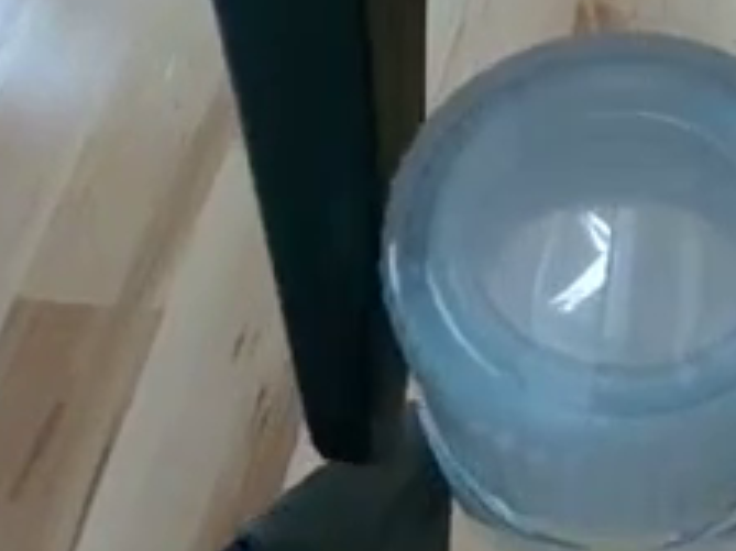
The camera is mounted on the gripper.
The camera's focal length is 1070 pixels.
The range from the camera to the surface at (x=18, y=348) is 27.9 cm.
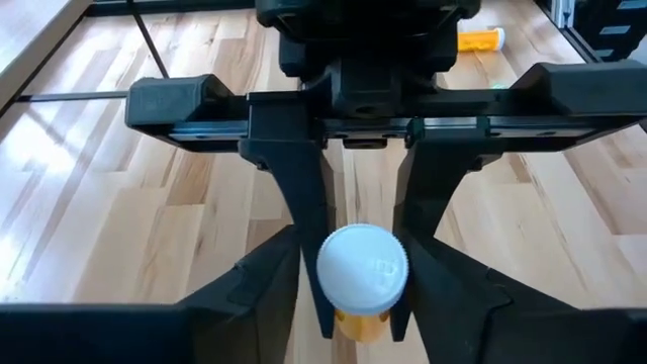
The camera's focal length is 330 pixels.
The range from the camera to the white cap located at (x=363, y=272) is 8.3 cm.
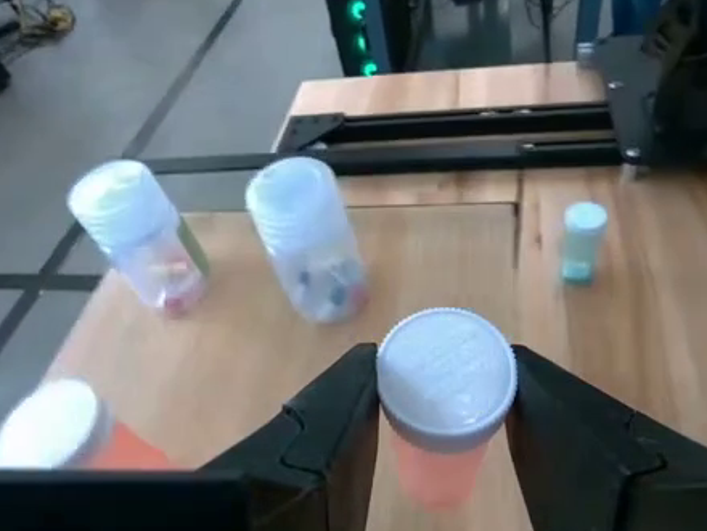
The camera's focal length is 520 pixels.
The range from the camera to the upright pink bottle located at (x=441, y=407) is 9.0 cm.
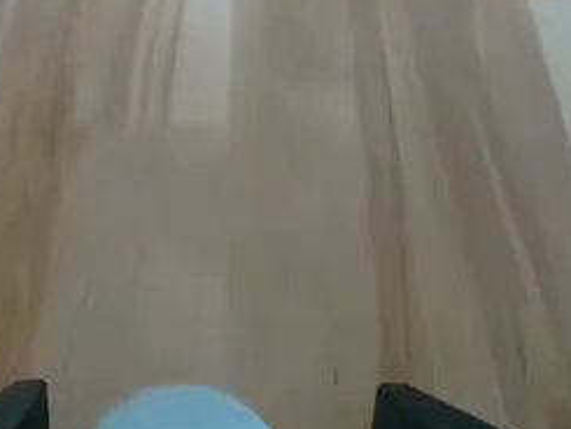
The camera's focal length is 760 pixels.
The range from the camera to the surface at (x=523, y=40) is 23.8 cm.
